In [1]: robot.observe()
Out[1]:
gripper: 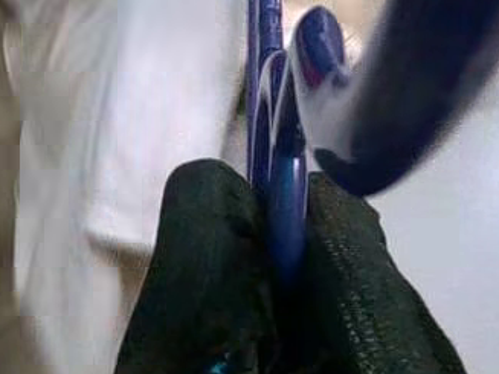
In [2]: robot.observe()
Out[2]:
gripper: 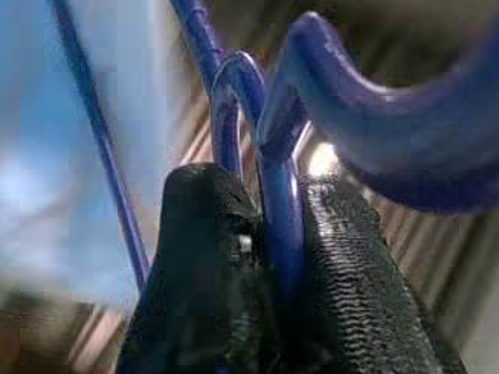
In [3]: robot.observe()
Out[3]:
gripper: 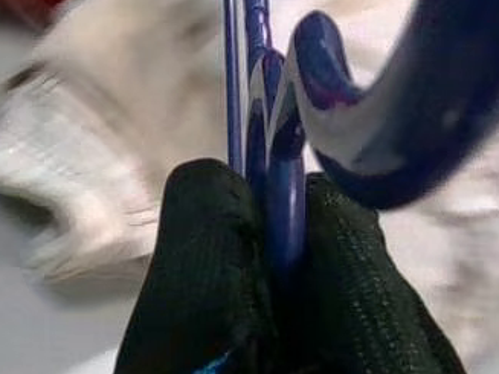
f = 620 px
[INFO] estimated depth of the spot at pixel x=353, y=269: 2.7 inches.
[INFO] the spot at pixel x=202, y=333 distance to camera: 2.3 inches.
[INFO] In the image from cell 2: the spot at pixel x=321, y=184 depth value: 3.1 inches.
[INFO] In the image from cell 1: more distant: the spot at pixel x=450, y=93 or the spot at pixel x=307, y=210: The spot at pixel x=307, y=210.
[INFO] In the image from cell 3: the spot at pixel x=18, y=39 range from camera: 16.0 inches.
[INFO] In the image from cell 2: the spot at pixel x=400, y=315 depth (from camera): 2.5 inches.
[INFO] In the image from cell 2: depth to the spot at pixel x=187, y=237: 2.7 inches.
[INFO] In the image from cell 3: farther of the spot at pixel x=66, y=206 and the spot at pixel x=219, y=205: The spot at pixel x=66, y=206.
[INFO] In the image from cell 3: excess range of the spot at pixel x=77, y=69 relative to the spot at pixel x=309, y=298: 10.0 inches.
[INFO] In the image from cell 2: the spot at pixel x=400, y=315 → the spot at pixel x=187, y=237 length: 0.9 inches.
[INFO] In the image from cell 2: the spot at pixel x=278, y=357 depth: 2.6 inches.
